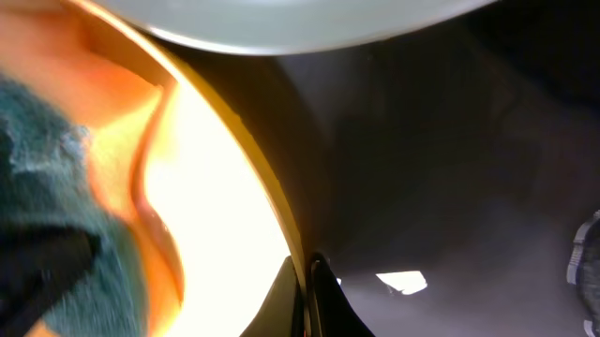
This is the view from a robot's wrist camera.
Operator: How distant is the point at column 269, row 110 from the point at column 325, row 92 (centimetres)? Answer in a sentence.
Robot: The distance of the point at column 325, row 92 from the point at column 269, row 110 is about 1.8 cm.
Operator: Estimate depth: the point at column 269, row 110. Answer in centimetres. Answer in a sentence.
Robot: Measured from the camera, the point at column 269, row 110 is 9.0 cm away.
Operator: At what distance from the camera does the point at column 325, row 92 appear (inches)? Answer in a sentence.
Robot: The distance from the camera to the point at column 325, row 92 is 3.2 in.
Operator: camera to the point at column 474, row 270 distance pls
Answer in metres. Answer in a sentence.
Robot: From the viewpoint of this photo, the point at column 474, row 270 is 0.084 m away.
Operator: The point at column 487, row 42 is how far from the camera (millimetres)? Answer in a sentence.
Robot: The point at column 487, row 42 lies at roughly 65 mm from the camera.
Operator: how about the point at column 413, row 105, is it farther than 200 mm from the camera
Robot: no
